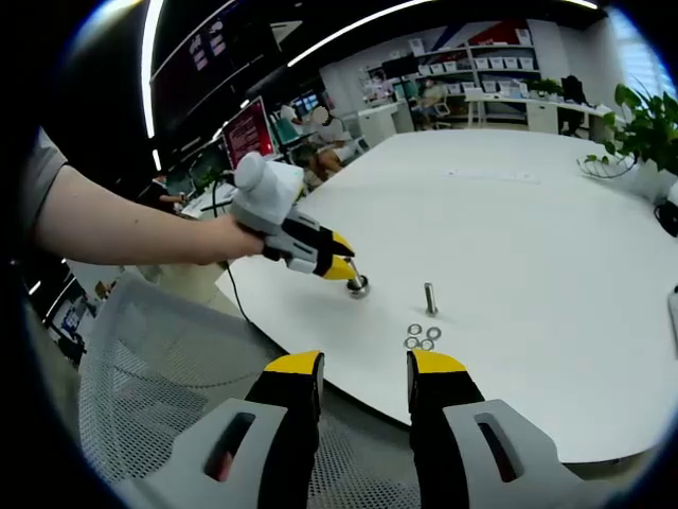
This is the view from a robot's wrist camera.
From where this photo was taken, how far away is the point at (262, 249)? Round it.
24 centimetres
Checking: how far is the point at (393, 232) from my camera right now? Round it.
45 centimetres
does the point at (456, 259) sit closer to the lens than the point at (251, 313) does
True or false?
True
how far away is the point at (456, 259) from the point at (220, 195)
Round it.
79 centimetres
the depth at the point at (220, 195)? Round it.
71 centimetres
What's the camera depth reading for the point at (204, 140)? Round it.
393 centimetres
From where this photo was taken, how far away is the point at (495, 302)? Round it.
26 centimetres
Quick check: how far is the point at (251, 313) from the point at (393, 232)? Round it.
33 centimetres
